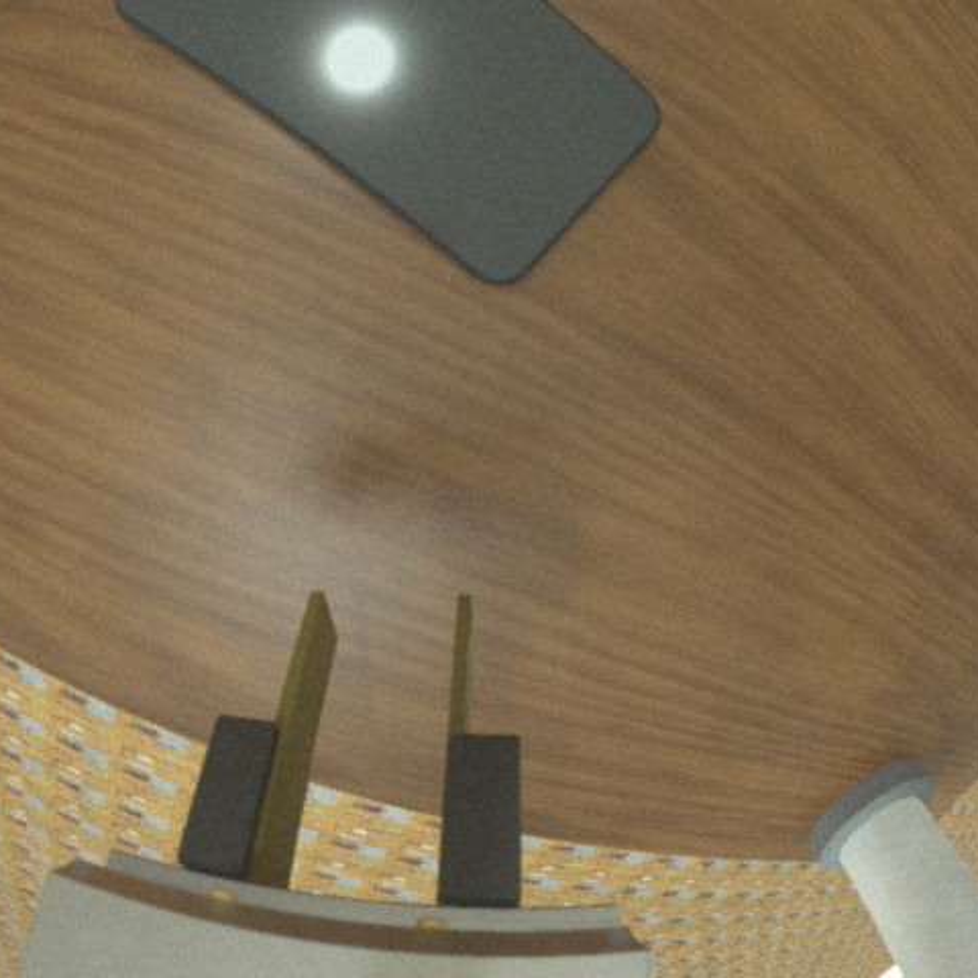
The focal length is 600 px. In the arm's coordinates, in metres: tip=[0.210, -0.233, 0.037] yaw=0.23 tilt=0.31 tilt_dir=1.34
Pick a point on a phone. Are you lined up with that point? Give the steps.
Phone: at (430, 106)
Spot straight below the gripper: (398, 539)
Error right in the image ≈ 0.013 m
Error up in the image ≈ 0.124 m
Image right, in the arm's axes = (cos(yaw), sin(yaw)) = (cos(0.23), sin(0.23)) = (0.974, 0.228)
Image up, in the arm's axes = (-sin(yaw), cos(yaw)) = (-0.228, 0.974)
Move = error right × image right + error up × image up = 0.013 × (0.974, 0.228) + 0.124 × (-0.228, 0.974) = (-0.016, 0.124) m
New position = tip + move = (0.210, -0.233) + (-0.016, 0.124) = (0.194, -0.109) m
Length of the move = √((-0.016)² + 0.124²) = 0.125 m
Lined up (within 0.02 m)? 0.125 ≥ 0.02, so no
